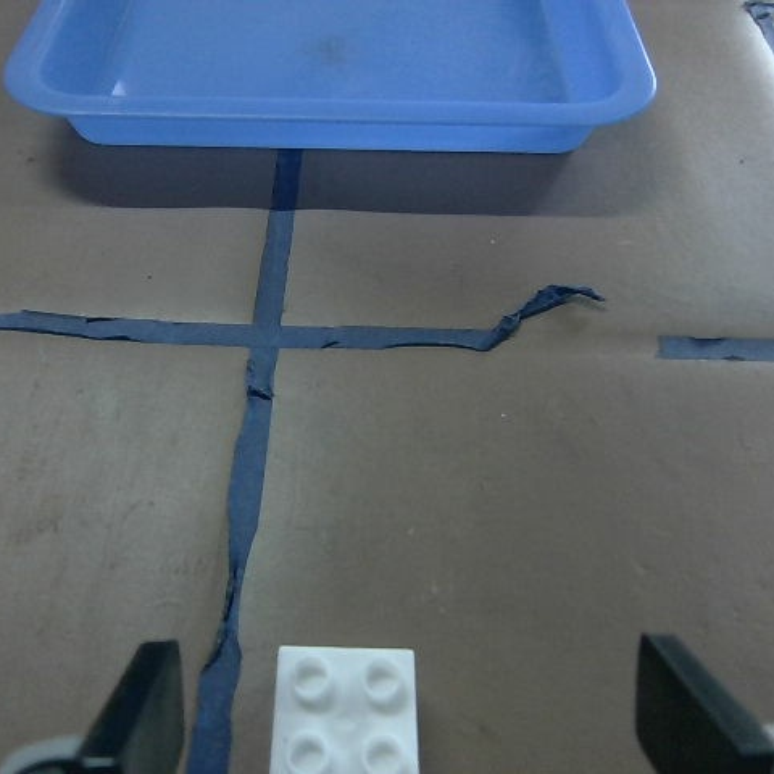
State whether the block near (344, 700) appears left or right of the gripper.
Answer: left
